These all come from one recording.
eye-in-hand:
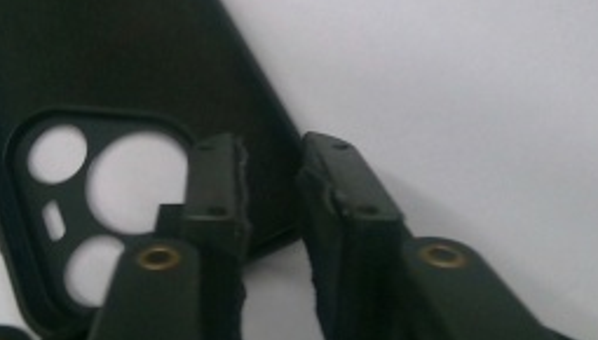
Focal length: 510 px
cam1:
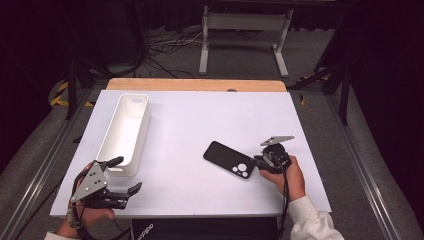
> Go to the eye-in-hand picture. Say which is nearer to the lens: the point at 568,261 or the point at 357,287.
the point at 357,287
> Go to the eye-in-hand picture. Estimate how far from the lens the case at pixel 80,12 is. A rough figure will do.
15 centimeters
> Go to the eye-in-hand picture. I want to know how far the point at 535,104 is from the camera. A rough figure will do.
15 centimeters
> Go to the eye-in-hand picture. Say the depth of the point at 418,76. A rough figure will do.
15 centimeters
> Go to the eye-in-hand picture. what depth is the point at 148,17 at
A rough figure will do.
15 centimeters
